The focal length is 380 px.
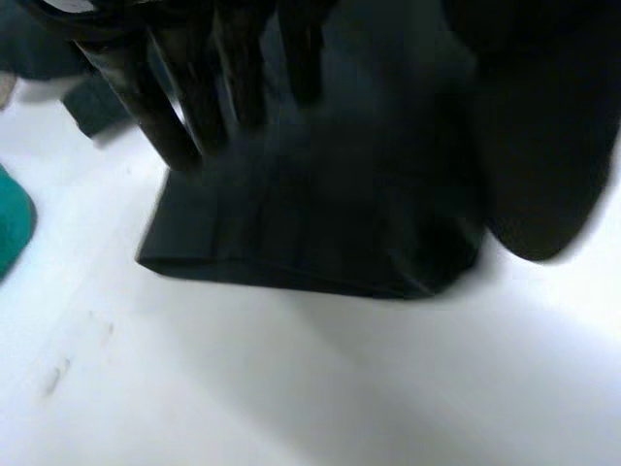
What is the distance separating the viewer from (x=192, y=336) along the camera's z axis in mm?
222

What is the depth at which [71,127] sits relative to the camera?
1.128 feet

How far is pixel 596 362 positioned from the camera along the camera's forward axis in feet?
0.523

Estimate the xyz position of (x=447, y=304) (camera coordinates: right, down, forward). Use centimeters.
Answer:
(6.6, 3.3, 18.5)

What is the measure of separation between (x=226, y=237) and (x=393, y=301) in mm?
106

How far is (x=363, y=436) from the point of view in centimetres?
17.5

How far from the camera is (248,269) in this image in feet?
0.725

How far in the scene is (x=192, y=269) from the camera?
23.7 cm

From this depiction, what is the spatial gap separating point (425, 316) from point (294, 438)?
87 mm

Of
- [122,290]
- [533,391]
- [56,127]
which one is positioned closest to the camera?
[533,391]

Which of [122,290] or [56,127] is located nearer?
[122,290]

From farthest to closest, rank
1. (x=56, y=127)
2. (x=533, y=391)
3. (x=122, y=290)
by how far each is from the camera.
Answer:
(x=56, y=127), (x=122, y=290), (x=533, y=391)

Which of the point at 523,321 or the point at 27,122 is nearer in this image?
the point at 523,321

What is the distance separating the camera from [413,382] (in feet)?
0.584

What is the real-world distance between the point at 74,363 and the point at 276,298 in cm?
14.7

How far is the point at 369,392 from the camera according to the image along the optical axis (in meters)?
0.181

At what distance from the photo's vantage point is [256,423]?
192 millimetres

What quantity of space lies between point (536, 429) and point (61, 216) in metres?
0.344

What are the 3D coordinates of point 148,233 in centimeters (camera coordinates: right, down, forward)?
(-11.2, -0.2, 26.1)

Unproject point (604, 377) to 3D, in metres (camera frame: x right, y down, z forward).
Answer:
(0.122, 0.059, 0.157)

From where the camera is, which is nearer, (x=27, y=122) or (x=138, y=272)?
(x=138, y=272)

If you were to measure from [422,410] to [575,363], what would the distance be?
6.8 centimetres

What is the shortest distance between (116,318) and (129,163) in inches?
4.83
